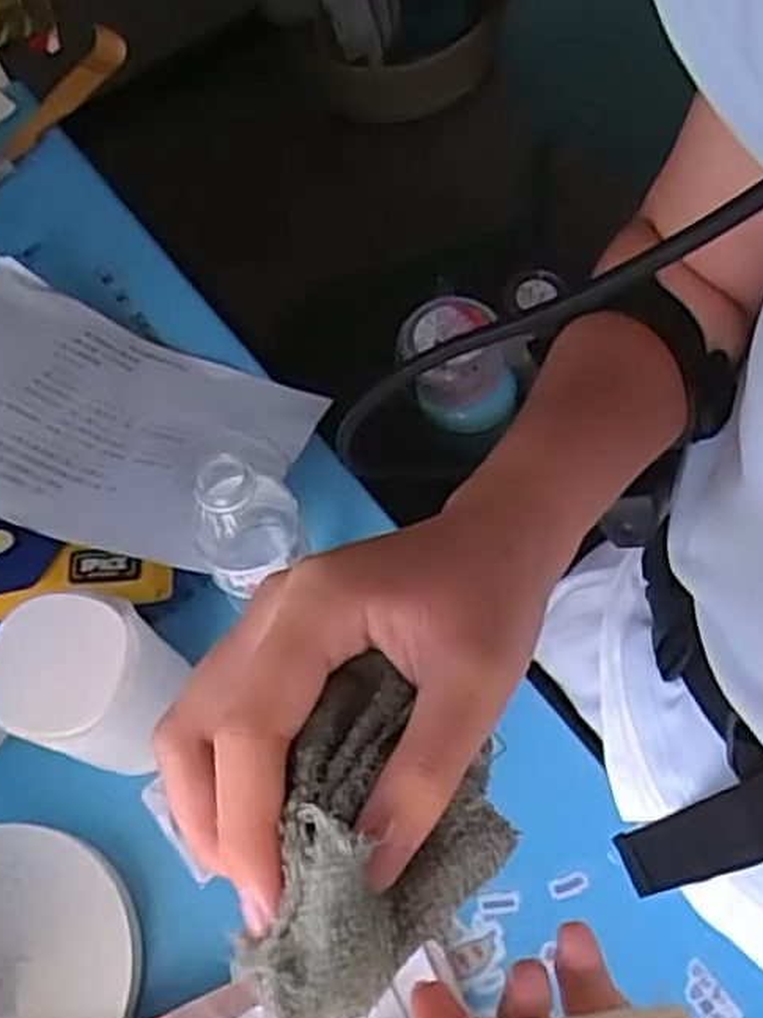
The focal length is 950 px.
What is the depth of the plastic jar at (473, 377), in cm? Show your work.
Edge pixels: (457, 295), (458, 435)
Real span ≈ 13.8 cm
Apparent span = √((458 - 457)² + (435 - 295)²) = 140 px
Depth = focal length · real span / apparent span = 950 · 13.8 / 140 = 93.6 cm
